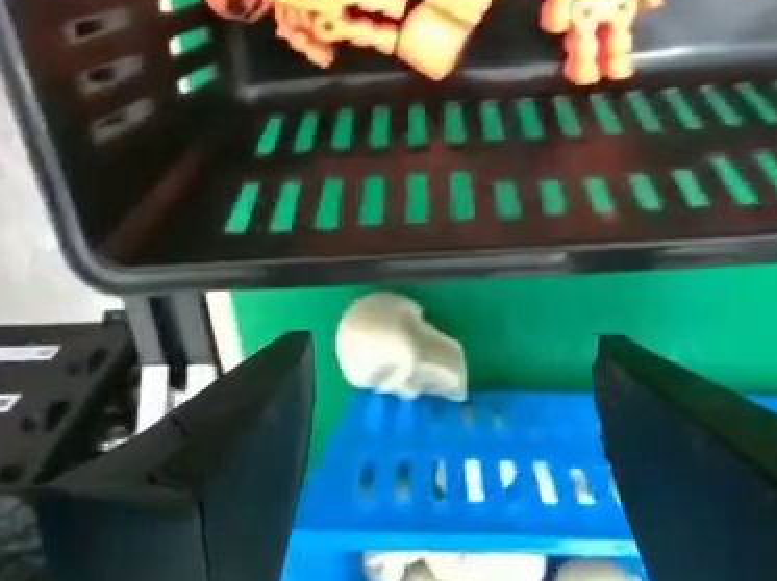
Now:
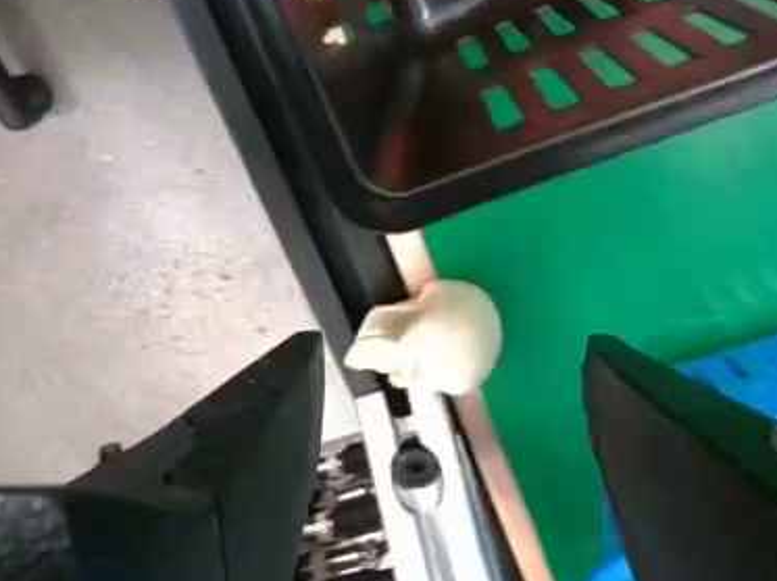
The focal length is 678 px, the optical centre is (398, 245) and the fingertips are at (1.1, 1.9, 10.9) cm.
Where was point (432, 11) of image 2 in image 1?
[254, 84]
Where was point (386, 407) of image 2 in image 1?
[167, 379]
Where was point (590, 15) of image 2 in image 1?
[368, 137]
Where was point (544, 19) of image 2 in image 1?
[337, 128]
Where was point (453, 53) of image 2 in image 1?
[257, 130]
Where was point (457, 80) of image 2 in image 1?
[239, 163]
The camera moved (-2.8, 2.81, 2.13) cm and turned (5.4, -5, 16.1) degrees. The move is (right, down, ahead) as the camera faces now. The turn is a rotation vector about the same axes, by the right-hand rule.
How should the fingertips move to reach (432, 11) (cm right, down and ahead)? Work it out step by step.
In image 1: (254, 84)
Lens distortion: small
Without the rotation = (254, 84) rotated by (-5.4, 5, -16.1) degrees = (287, 188)
Shift in y = 188 - 11 = 177 px
Pixels from centre = 188 - 245 = -57 px
Depth = (focal length × move down - pixels from centre × move ahead) / shift = (678 × 2.81 - (-57) × 2.13) / 177 = (1905.18 - (-121.41)) / 177 = 2026.59 / 177 = 11.4 cm
Right of the camera = (x - centre x) × depth / focal length = (432 - 398) × 11.4 / 678 = 0.6 cm
Down from the camera = (y - centre y) × depth / focal length = (11 - 245) × 11.4 / 678 = -3.9 cm
Offset = (right, down, depth) - fingertips = (0.6, -3.9, 11.4) - (1.1, 1.9, 10.9) = (-0.5, -5.8, 0.5) cm
If I closed now, would that point be between the fingertips? no
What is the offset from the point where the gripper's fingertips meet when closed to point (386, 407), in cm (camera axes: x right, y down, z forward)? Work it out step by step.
In image 1: (167, 379)
Lens distortion: small
Without the rotation = (167, 379) rotated by (-5.4, 5, -16.1) degrees = (280, 494)
Shift in x = 280 - 386 = -106 px
Pixels from centre = 280 - 398 = -118 px
Depth = (focal length × move right - pixels from centre × move ahead) / shift = (678 × (-2.8) - (-118) × 2.13) / (-106) = (-1898.4 - (-251.34)) / (-106) = -1647.06 / (-106) = 15.5 cm
Right of the camera = (x - centre x) × depth / focal length = (386 - 398) × 15.5 / 678 = -0.3 cm
Down from the camera = (y - centre y) × depth / focal length = (407 - 245) × 15.5 / 678 = 3.7 cm
Offset = (right, down, depth) - fingertips = (-0.3, 3.7, 15.5) - (1.1, 1.9, 10.9) = (-1.4, 1.8, 4.6) cm
If I closed now, would that point be between the fingertips? no
